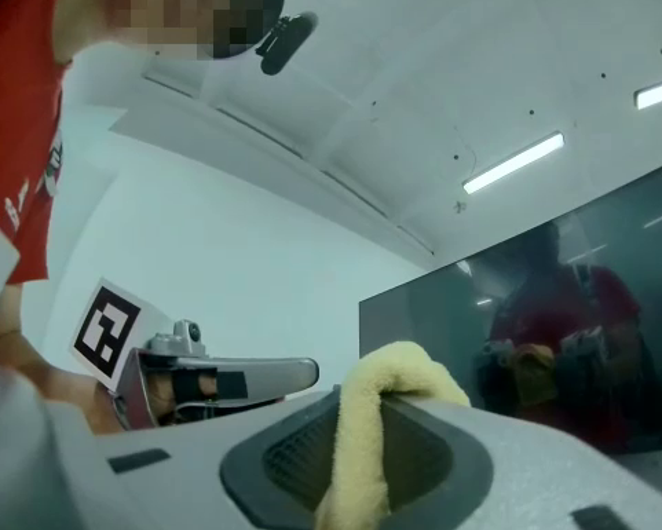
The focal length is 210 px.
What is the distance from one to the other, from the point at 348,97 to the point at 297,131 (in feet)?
2.69

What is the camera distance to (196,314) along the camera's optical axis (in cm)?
122.2

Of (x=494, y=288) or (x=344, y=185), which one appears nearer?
(x=494, y=288)

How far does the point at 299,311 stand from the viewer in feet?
5.36

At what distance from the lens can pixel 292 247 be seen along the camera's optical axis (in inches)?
73.18

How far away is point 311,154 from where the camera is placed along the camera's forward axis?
8.349 feet

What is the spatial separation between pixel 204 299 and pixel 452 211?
135.11 inches

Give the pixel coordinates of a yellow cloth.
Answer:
[355, 493]

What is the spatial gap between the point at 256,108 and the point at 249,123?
203 millimetres

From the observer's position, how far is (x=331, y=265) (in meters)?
2.02

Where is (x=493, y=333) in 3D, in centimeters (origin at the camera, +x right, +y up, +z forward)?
(20.6, -8.5, 20.6)

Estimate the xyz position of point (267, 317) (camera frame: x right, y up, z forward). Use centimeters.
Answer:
(-47.0, -37.6, 147.4)

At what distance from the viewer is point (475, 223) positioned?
3.03 metres

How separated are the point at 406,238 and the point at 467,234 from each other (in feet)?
3.71

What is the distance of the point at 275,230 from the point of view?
1.83 m

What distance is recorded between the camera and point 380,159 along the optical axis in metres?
2.59

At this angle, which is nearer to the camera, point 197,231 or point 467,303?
point 467,303
